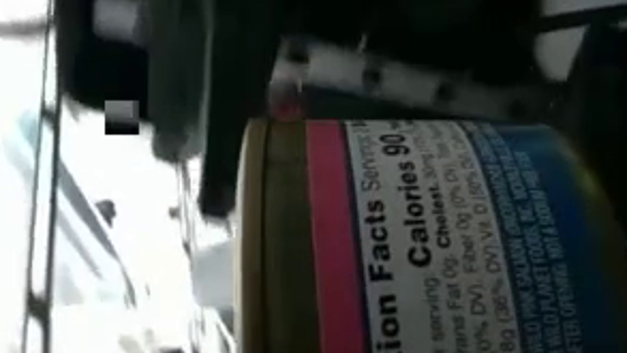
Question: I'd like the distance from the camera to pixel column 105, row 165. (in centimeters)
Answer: Roughly 397.0 centimeters from the viewpoint.

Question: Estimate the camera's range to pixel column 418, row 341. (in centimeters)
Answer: Somewhere near 7.1 centimeters.

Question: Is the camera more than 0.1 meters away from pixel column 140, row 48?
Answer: Yes.

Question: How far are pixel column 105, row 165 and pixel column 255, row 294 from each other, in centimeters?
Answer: Around 405.4 centimeters, point to point.

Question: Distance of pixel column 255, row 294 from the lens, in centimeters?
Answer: I'd say 7.5 centimeters.

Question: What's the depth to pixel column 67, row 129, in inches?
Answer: Depth: 150.1 inches.

